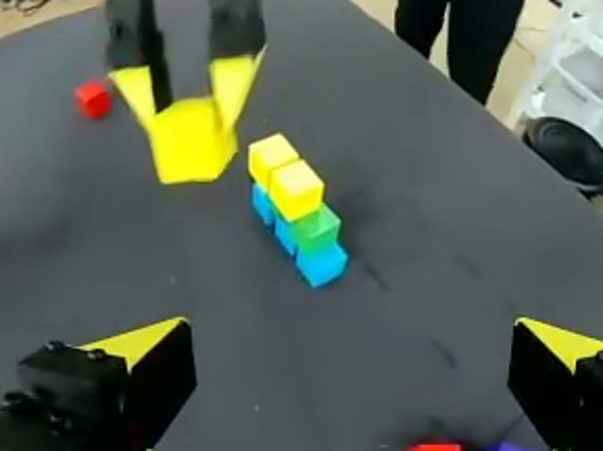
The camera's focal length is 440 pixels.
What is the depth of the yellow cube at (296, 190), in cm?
34.2
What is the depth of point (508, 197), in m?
0.491
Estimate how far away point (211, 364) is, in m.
0.302
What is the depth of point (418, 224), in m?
0.439
